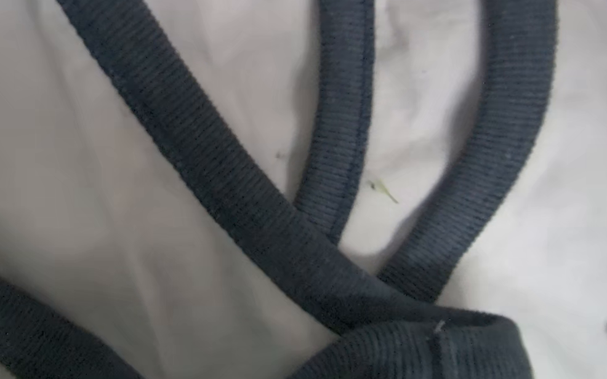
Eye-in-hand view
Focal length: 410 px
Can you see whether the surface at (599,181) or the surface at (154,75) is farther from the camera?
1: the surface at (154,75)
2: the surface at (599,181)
2
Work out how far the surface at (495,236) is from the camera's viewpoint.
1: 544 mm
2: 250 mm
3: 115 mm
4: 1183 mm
3
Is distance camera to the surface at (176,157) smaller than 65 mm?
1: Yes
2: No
2
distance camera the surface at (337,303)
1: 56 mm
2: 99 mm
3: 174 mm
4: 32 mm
2
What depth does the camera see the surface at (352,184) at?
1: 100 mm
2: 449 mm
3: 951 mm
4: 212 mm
1
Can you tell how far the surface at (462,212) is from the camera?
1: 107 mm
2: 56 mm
1
